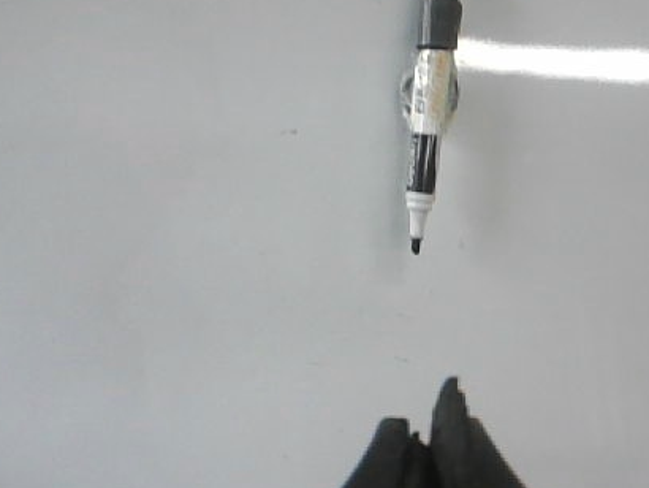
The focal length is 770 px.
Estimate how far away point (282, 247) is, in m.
0.403
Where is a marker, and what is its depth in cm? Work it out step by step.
Position in the image: (440, 10)
Edges: (411, 102), (450, 107)
Size in the image = √((450 - 411)² + (107 - 102)²) = 39 px
Real size ≈ 1.9 cm
Depth = focal length × real size / size in the image = 770 × 1.9 / 39 = 37.5 cm
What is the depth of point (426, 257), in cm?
41.1
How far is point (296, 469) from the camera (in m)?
0.431
